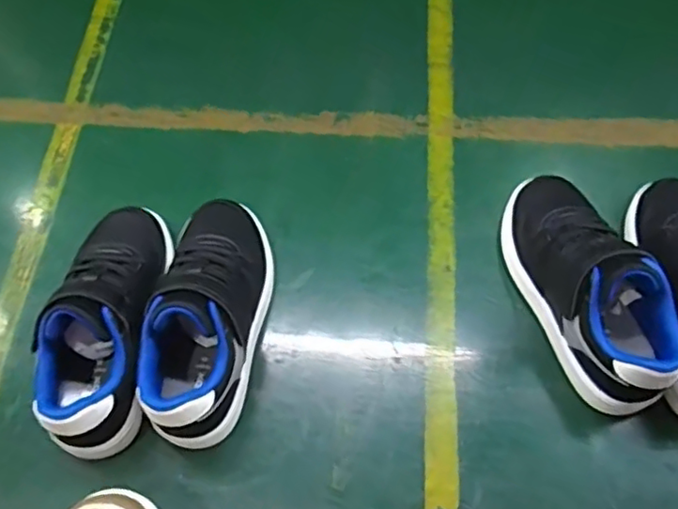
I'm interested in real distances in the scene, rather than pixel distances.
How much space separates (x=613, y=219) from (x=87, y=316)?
0.425m

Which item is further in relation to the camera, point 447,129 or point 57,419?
point 447,129

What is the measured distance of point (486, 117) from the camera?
0.568m

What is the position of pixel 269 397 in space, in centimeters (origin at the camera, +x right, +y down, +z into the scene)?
(-5.4, 11.0, 46.8)

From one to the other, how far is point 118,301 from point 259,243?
4.79 inches

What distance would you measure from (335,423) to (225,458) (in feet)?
0.280

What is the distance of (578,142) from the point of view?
556 mm

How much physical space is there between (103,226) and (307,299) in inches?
6.93

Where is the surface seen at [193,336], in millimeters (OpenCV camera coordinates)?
(-111, 63, 466)

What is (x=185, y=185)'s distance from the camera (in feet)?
1.766

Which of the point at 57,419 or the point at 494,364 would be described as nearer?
the point at 57,419

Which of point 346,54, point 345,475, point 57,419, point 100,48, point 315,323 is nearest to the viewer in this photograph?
point 57,419

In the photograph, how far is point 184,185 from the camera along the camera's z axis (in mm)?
538

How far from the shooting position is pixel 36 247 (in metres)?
0.521

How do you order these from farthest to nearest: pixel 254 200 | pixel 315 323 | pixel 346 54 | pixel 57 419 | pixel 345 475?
pixel 346 54, pixel 254 200, pixel 315 323, pixel 345 475, pixel 57 419

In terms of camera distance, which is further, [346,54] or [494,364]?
[346,54]

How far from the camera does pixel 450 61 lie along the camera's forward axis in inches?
23.52

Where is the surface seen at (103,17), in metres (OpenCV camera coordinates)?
(-0.248, -0.250, 0.639)

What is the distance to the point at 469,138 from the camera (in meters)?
0.557

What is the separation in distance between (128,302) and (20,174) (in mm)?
304

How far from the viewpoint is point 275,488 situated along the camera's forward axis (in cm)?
43.5

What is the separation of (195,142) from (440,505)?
372mm

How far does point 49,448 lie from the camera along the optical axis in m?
0.451
